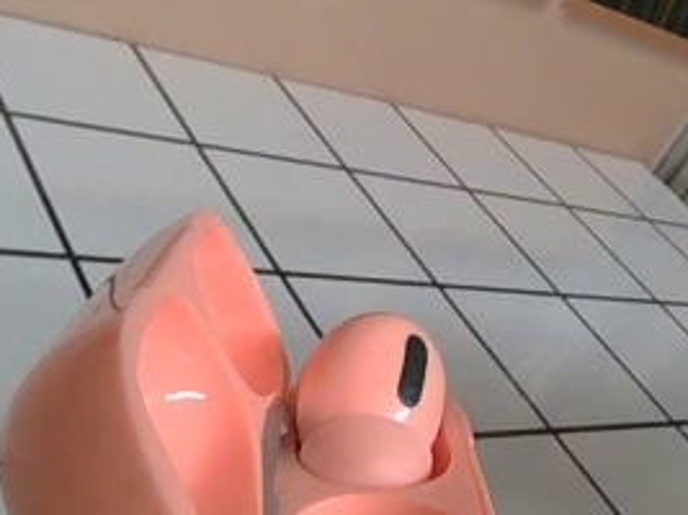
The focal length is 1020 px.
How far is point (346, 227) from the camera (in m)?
0.521
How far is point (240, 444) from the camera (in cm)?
8.2
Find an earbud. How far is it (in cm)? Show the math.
Position in the image: (369, 397)
Endpoints: (295, 400), (444, 400)
Span in pixels = 444 − 295 = 149 px
Real span ≈ 1.5 cm
Distance from the camera = focal length × real span ÷ span in pixels = 1020 × 1.5 ÷ 149 = 10.3 cm
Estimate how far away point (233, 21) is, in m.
0.596
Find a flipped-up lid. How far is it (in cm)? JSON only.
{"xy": [132, 428], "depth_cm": 6.2}
